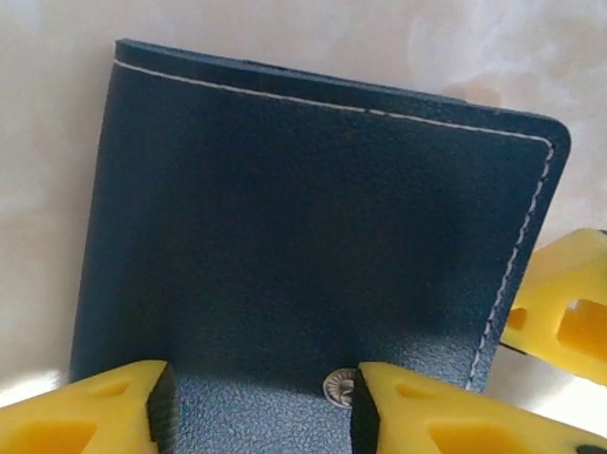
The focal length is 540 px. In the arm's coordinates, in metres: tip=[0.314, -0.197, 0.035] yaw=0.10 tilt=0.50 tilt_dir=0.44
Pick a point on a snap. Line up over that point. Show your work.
Snap: at (339, 385)
Going straight down, the gripper lands at: (262, 387)
Gap right in the picture ≈ 0.013 m
Gap up in the picture ≈ 0.000 m
Picture right, in the arm's axes = (cos(yaw), sin(yaw)) = (cos(0.10), sin(0.10)) = (0.995, 0.100)
Picture up, in the arm's axes = (-sin(yaw), cos(yaw)) = (-0.100, 0.995)
Move = gap right × picture right + gap up × picture up = 0.013 × (0.995, 0.100) + 0.000 × (-0.100, 0.995) = (0.013, 0.001) m
Target = tip + move = (0.314, -0.197) + (0.013, 0.001) = (0.327, -0.196) m
Length of the move = √(0.013² + 0.001²) = 0.013 m
Already lined up (within 0.02 m)? 0.013 < 0.02, so yes
